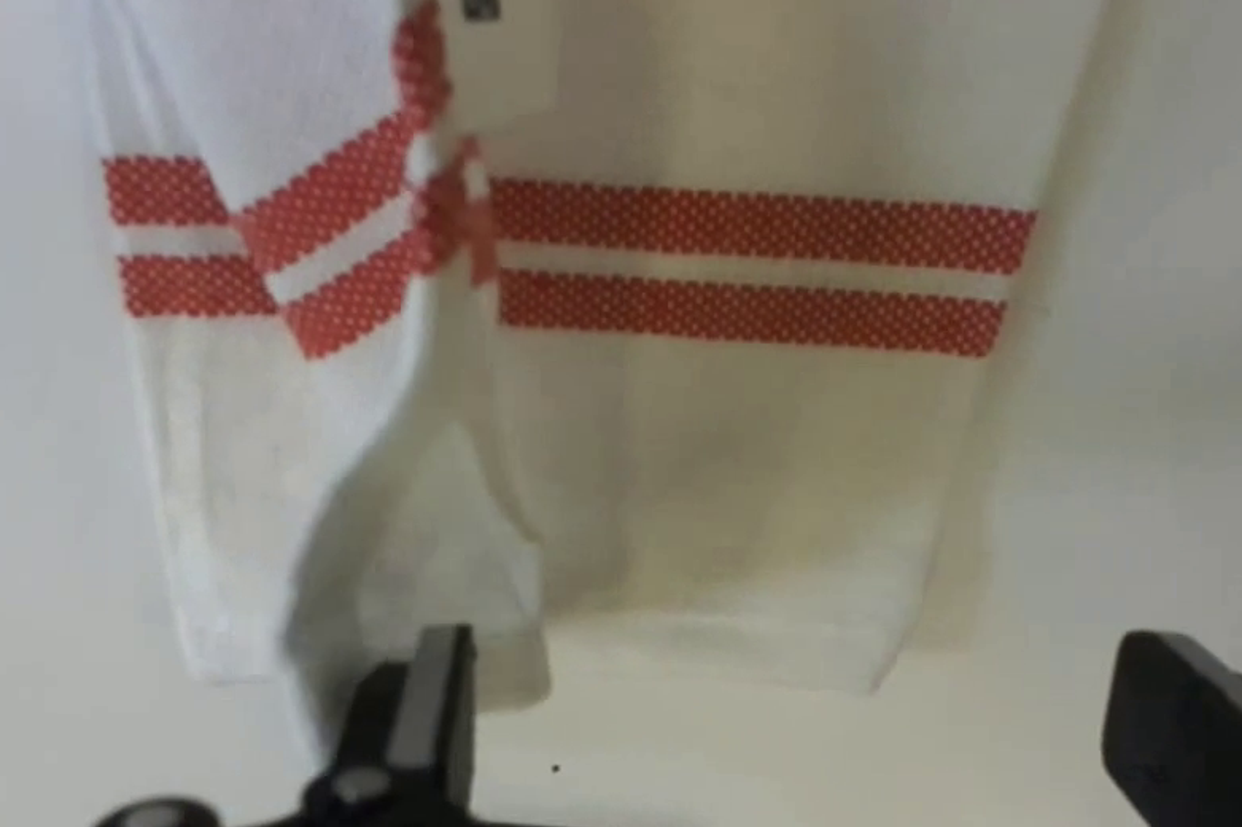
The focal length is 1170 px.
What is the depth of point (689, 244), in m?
0.18
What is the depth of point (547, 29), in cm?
16.6
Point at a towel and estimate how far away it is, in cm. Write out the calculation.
Pixel: (727, 469)
Edge pixels: (135, 353), (994, 353)
Size in the image = 994 - 135 = 859 px
True size: about 14.1 cm
Depth = focal length * true size / size in the image = 1170 * 14.1 / 859 = 19.2 cm
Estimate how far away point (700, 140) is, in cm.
17.6
